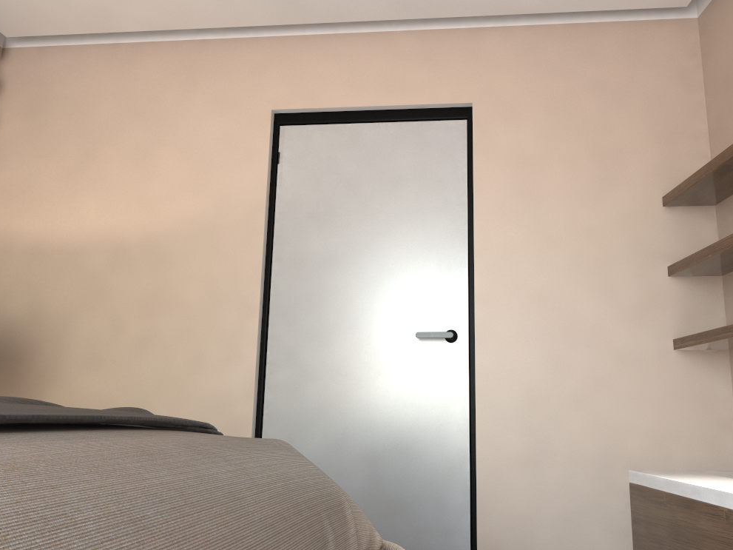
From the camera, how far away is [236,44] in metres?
3.43

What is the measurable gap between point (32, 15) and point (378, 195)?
6.21ft

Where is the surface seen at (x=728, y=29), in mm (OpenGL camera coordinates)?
(1594, 1082, -2704)

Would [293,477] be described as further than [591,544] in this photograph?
No

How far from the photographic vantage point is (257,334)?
121 inches

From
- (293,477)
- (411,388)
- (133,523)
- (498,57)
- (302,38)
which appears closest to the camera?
(133,523)

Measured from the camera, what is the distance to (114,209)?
3.35 meters

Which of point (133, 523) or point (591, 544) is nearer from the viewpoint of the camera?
point (133, 523)

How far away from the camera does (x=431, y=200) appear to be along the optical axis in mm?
3109

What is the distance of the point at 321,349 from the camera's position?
306 centimetres

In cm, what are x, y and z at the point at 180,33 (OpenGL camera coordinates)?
(-95, 125, -350)

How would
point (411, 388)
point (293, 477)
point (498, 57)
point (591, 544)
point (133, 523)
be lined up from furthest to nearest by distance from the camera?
point (498, 57) → point (411, 388) → point (591, 544) → point (293, 477) → point (133, 523)

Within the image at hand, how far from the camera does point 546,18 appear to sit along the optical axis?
10.3 ft

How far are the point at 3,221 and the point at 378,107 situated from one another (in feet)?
6.36

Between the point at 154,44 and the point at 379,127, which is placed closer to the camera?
the point at 379,127

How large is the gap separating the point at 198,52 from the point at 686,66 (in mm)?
2431

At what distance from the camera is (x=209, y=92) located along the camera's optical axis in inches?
134

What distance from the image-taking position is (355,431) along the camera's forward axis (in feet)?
9.67

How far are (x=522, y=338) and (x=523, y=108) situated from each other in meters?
1.11

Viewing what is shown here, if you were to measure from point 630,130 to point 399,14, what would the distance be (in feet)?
4.06

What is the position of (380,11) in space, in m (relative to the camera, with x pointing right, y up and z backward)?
(0.07, 1.26, -3.13)

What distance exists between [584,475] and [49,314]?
8.46 feet

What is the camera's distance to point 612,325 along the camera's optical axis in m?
2.77
